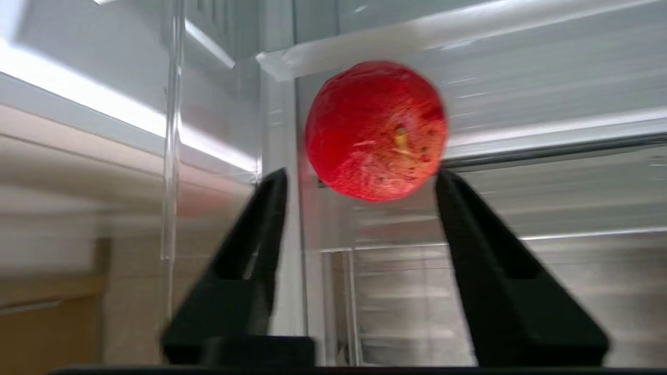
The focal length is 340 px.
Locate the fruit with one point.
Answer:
(375, 129)

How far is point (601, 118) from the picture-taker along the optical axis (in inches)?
9.36

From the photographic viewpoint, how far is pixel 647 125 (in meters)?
0.235

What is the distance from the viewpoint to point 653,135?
243 millimetres

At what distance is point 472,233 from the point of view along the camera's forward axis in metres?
0.088
